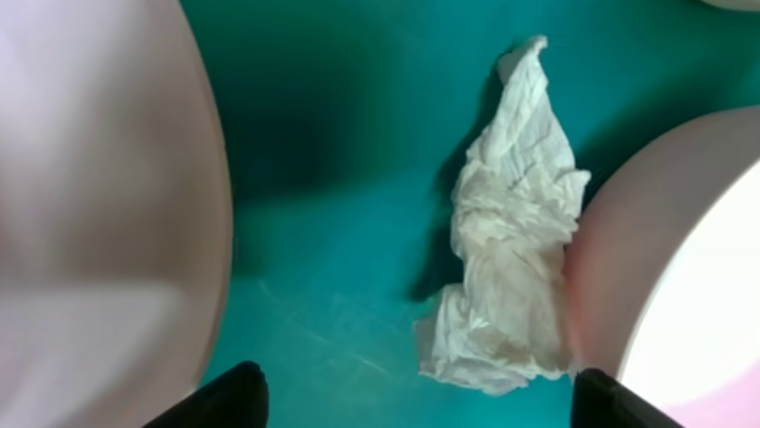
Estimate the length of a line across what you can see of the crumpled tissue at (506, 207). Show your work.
Physical size: about 8.6 cm
Endpoints: (491, 394), (521, 44)
Size in pixels = sqrt((521 - 491)^2 + (394 - 44)^2) = 351 px
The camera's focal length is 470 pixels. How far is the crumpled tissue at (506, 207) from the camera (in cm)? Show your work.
Distance from the camera = focal length * physical size / size in pixels = 470 * 8.6 / 351 = 11.5 cm
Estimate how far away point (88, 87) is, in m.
0.090
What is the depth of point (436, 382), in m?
0.141
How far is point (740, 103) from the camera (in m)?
0.132
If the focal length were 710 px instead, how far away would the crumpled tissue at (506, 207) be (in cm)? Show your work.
Distance from the camera = focal length * physical size / size in pixels = 710 * 8.6 / 351 = 17.4 cm
